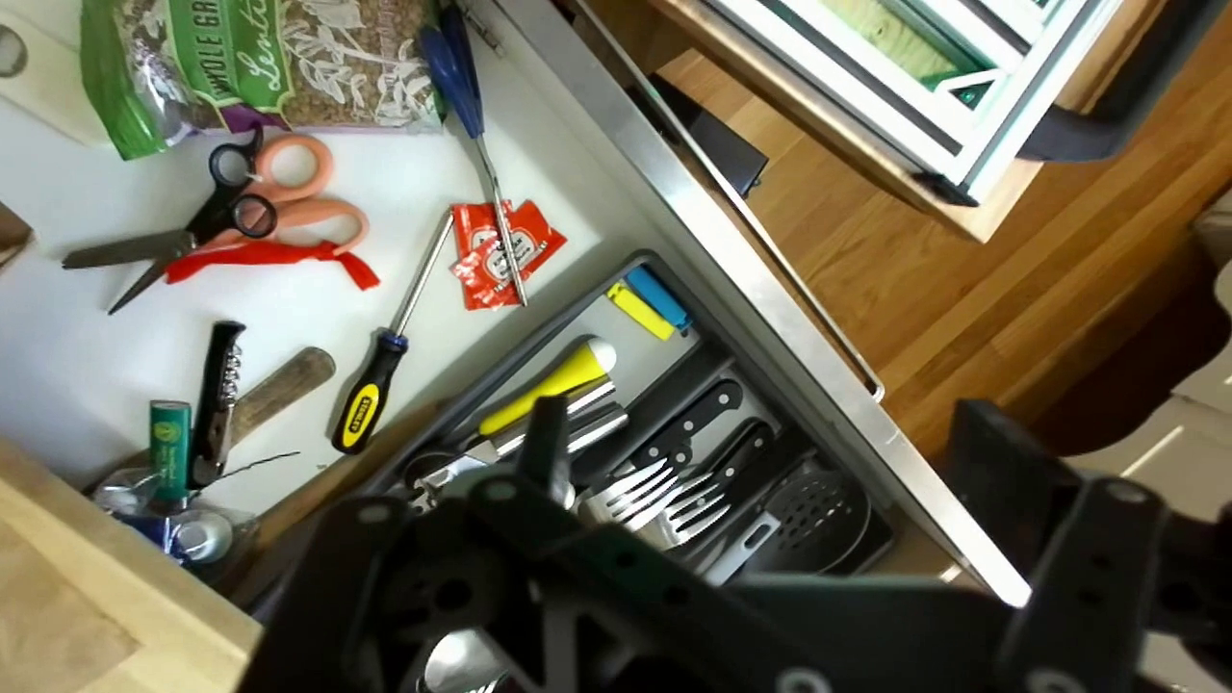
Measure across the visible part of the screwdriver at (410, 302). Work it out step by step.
True size ≈ 19.0 cm
Edges: (342, 451), (452, 212)
Size in pixels = √((452 - 342)² + (451 - 212)²) = 263 px
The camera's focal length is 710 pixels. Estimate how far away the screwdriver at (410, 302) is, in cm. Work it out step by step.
Distance from the camera = focal length · true size / size in pixels = 710 · 19.0 / 263 = 51.3 cm
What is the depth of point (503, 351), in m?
0.533
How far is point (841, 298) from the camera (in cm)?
140.2
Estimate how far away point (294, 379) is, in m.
0.514
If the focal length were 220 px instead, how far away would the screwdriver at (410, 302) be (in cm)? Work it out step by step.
Distance from the camera = focal length · true size / size in pixels = 220 · 19.0 / 263 = 15.9 cm
